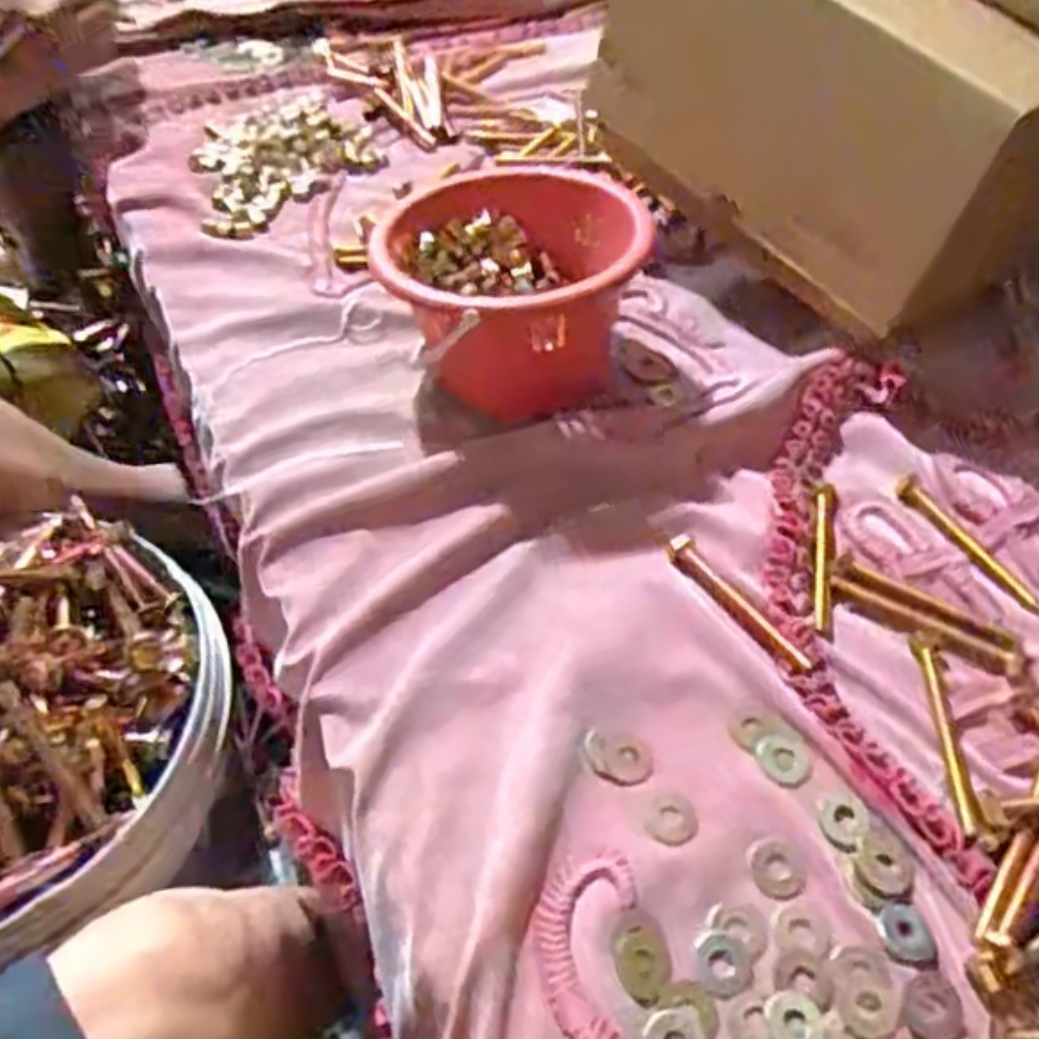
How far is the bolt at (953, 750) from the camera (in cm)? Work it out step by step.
Edges: (918, 635), (977, 841)
True size ≈ 10.9 cm
Size in the image = √((977 - 918)² + (841 - 635)²) = 214 px
Focal length ≈ 1020 px
Distance = focal length · true size / size in the image = 1020 · 10.9 / 214 = 52.0 cm
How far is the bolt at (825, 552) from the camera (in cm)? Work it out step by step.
Edges: (825, 484), (822, 636)
True size ≈ 8.9 cm
Size in the image = √((825 - 822)² + (636 - 484)²) = 152 px
Distance = focal length · true size / size in the image = 1020 · 8.9 / 152 = 59.7 cm
